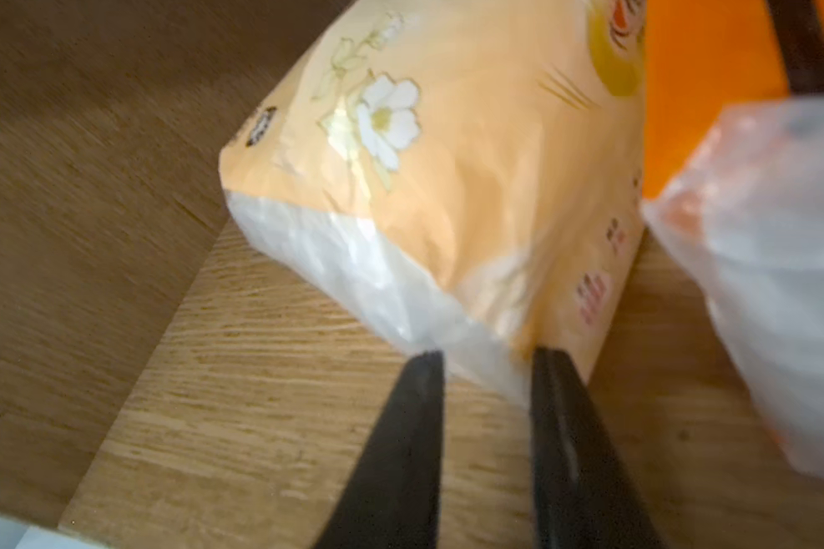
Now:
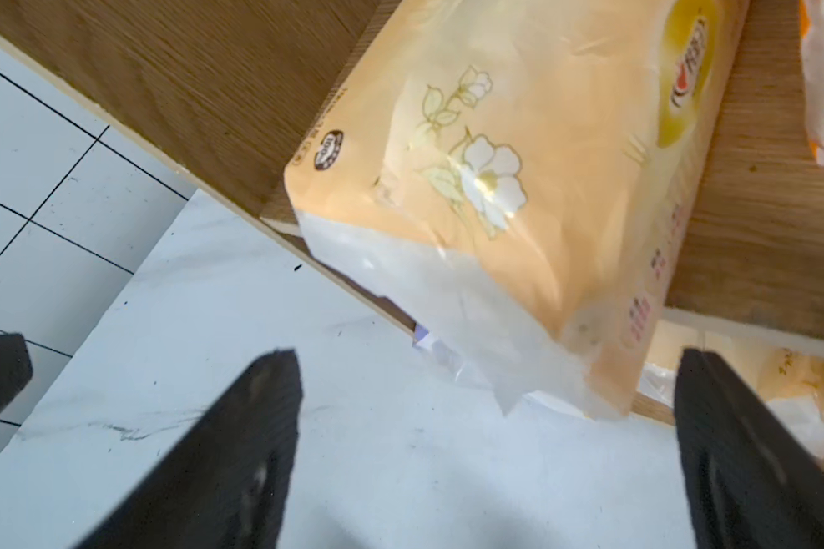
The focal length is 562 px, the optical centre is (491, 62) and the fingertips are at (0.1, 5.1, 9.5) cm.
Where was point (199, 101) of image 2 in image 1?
out of view
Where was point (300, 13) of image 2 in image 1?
[127, 218]
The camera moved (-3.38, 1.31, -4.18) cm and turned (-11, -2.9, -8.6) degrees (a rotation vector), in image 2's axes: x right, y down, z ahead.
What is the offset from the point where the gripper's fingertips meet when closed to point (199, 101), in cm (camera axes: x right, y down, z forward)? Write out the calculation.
Match in image 1: out of view, so can't triangulate
Depth ≈ 20.7 cm
Right of the camera = (x − centre x) × depth ÷ focal length = (199 − 491) × 20.7 ÷ 562 = -10.8 cm
Down from the camera = (y − centre y) × depth ÷ focal length = (101 − 62) × 20.7 ÷ 562 = 1.4 cm
From the fingertips = (right, down, depth) − fingertips = (-10.8, 1.4, 20.7) − (0.1, 5.1, 9.5) = (-10.9, -3.7, 11.2) cm
Would closing now pinch that exact spot? no
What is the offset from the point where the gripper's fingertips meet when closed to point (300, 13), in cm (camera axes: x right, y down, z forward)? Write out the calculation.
Match in image 1: (127, 218)
Lens distortion: small
Corrected for the turn = (127, 218) rotated by (11, 2.9, 8.6) degrees = (164, 53)
Parallax in x = 164 − 300 = -136 px
Pixels from centre = 164 − 491 = -327 px
Depth = (focal length × move right − pixels from centre × move ahead) ÷ parallax = (562 × (-3.38) − (-327) × (-4.18)) ÷ (-136) = (-1899.56 − 1366.86) ÷ (-136) = -3266.42 ÷ (-136) = 24.0 cm
Right of the camera ≈ -8.1 cm
Down from the camera ≈ -1.9 cm
From the fingertips = (right, down, depth) − fingertips = (-8.1, -1.9, 24.0) − (0.1, 5.1, 9.5) = (-8.2, -7.0, 14.5) cm
Would closing now pinch that exact spot? no
